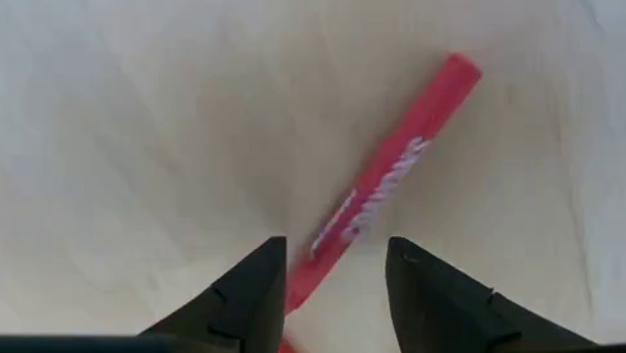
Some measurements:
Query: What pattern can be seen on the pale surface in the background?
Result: Faint streaks, like wood grain
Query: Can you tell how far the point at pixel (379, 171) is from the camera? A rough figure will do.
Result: 103 mm
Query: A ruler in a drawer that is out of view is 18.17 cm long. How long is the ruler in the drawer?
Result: The ruler in the drawer is 18.17 cm long.
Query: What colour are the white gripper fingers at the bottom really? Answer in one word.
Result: Black
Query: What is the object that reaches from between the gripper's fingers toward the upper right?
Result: A red stick with pale markings
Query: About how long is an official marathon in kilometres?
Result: About 42.2 kilometres
